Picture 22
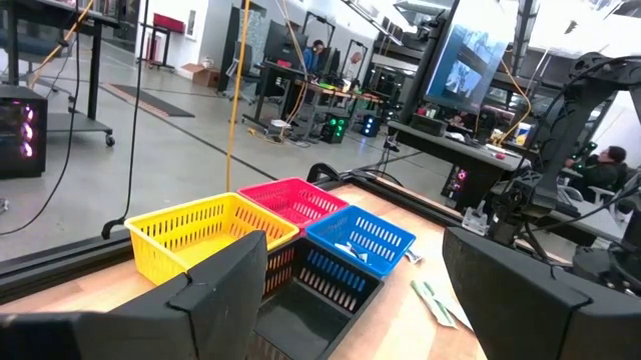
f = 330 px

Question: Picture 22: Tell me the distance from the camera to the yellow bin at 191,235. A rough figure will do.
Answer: Maybe 37 cm.

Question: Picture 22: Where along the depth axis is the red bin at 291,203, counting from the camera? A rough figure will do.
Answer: Looks like 55 cm.

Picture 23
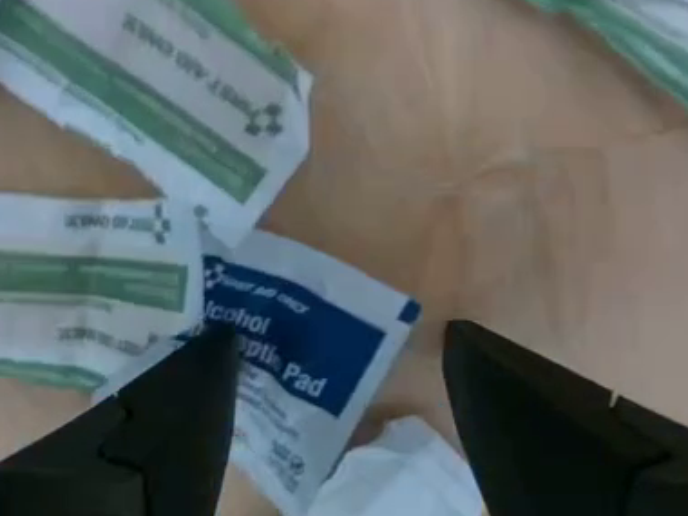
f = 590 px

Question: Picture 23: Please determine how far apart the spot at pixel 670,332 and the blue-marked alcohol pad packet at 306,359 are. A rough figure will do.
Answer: It's about 7 cm.

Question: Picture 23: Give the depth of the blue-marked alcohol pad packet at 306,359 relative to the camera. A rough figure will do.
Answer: Close to 11 cm.

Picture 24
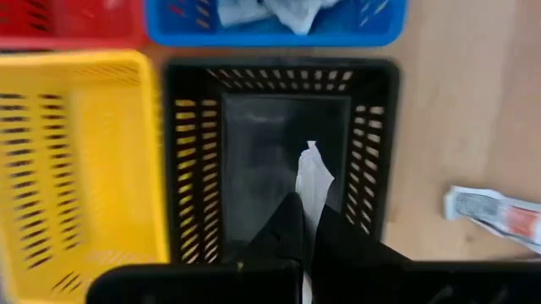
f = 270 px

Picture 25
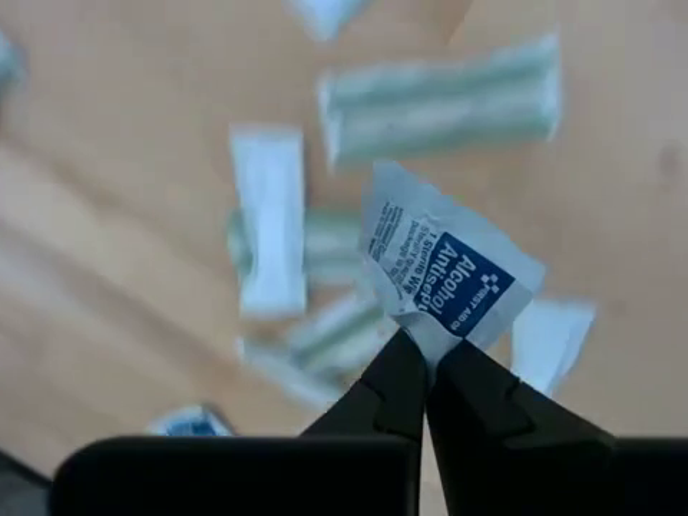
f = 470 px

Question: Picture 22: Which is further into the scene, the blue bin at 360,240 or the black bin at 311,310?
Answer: I think the blue bin.

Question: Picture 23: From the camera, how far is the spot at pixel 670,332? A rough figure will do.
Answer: 11 cm.

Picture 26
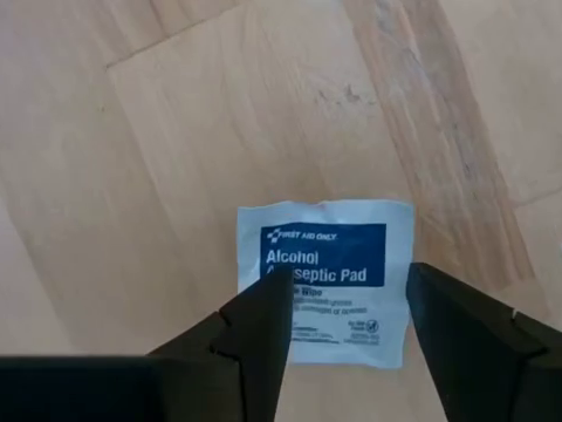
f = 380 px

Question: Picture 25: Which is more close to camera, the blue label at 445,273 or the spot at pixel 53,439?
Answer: The blue label at 445,273 is in front.

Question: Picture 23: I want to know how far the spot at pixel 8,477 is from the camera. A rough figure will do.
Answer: Roughly 3 cm from the viewpoint.

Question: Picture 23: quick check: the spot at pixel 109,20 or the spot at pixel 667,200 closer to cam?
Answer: The spot at pixel 109,20 is nearer.

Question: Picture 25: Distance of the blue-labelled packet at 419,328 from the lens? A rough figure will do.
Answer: That's 9 cm.

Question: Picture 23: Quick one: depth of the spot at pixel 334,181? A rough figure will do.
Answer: Roughly 10 cm from the viewpoint.

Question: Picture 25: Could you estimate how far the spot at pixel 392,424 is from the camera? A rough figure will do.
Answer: The depth is 6 cm.

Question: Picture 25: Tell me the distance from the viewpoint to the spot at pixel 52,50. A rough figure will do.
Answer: About 21 cm.

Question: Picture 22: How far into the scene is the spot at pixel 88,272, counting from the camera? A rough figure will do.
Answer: Somewhere near 30 cm.

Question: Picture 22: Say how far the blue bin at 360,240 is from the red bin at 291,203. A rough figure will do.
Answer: Somewhere around 13 cm.

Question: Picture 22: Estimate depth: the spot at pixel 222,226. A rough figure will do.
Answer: 41 cm from the camera.

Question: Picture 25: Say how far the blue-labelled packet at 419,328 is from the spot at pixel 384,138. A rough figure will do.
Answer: Somewhere around 11 cm.

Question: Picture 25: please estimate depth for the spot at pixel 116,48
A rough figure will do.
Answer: I'd say 20 cm.

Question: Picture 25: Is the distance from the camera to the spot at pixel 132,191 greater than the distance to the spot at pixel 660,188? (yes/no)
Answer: yes

